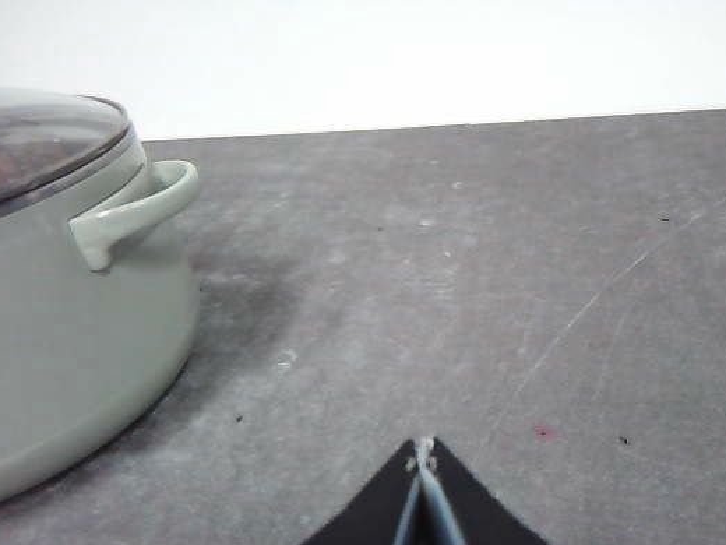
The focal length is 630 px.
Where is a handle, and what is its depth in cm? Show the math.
Pixel: (99, 229)
Edges: (81, 249), (196, 170)
Apparent size = √((196 − 81)² + (249 − 170)²) = 140 px
Physical size ≈ 6.2 cm
Depth = focal length × physical size ÷ apparent size = 630 × 6.2 ÷ 140 = 27.9 cm
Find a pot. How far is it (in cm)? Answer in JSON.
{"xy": [81, 289], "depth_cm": 27.2}
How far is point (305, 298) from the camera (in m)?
0.436
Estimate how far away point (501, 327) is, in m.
0.382
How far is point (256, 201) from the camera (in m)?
0.597
